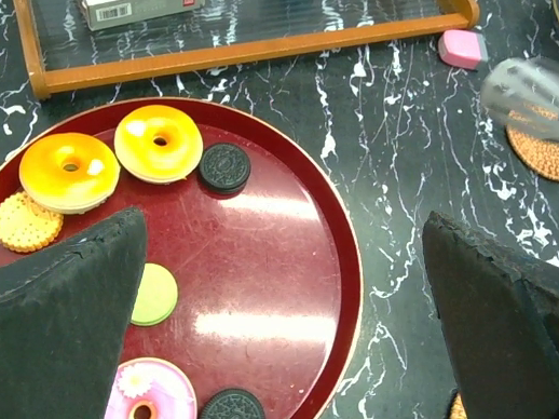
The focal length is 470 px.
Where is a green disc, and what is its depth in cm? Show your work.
Pixel: (157, 294)
Edges: (150, 325), (164, 268)
Span in pixels = sqrt((164 - 150)^2 + (325 - 268)^2) = 59 px
Actual span ≈ 4.2 cm
Distance from the camera = focal length * actual span / span in pixels = 470 * 4.2 / 59 = 33.5 cm
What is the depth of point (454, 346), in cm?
12.1
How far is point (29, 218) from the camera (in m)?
0.347
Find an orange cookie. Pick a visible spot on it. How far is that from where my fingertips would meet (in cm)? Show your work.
Where the fingertips would meet: at (283, 220), depth ≈ 14.9 cm
Orange cookie: at (27, 224), depth ≈ 34.5 cm
Forward = object depth - fingertip depth = 34.5 - 14.9 = 19.6 cm
Right of the fingertips ≈ -19.3 cm
Down from the fingertips ≈ 2.7 cm
Straight-line distance = sqrt(forward^2 + right^2 + down^2) = sqrt(19.6^2 + (-19.3)^2 + 2.7^2) = 27.6 cm
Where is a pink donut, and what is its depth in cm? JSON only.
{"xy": [151, 387], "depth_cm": 29.6}
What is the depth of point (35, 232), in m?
0.344
